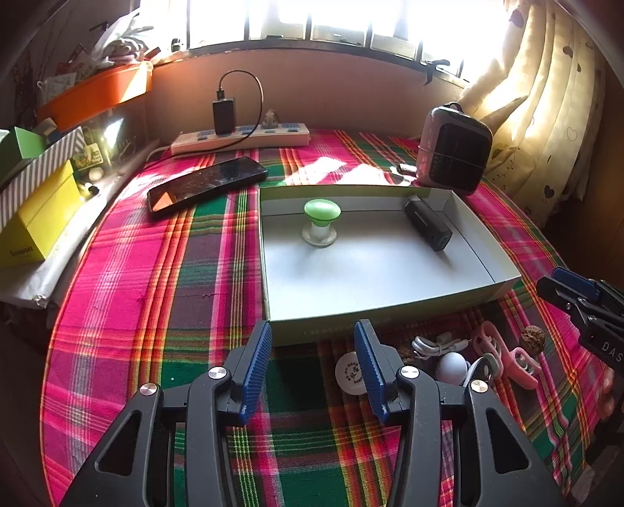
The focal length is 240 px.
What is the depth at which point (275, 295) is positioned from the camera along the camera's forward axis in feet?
0.59

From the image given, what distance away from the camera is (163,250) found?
206 mm

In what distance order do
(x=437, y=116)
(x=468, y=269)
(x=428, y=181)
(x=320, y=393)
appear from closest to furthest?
(x=320, y=393) → (x=468, y=269) → (x=437, y=116) → (x=428, y=181)

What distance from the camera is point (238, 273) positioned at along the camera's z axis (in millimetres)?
194

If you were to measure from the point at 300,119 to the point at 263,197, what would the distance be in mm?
382

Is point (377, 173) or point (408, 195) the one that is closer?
point (408, 195)

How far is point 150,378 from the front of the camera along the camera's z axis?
12.7cm

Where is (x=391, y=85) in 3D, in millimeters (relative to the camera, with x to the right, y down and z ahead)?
(190, -430, 433)

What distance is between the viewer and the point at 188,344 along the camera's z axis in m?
0.15

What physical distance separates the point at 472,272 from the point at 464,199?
7.03 inches

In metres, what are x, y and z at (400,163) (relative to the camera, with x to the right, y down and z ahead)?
(0.160, -0.184, 0.389)

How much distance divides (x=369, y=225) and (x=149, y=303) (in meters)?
0.22

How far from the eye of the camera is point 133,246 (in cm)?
20.5

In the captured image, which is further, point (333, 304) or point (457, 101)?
point (457, 101)

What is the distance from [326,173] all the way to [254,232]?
151mm

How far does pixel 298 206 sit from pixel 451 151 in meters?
0.24

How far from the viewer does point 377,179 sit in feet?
1.07

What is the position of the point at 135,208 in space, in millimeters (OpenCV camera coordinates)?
(-231, -75, 248)

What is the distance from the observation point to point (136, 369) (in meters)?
0.13

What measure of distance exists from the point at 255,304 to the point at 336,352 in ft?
0.23

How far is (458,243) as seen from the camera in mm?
244

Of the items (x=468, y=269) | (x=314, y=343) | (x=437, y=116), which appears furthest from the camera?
(x=437, y=116)
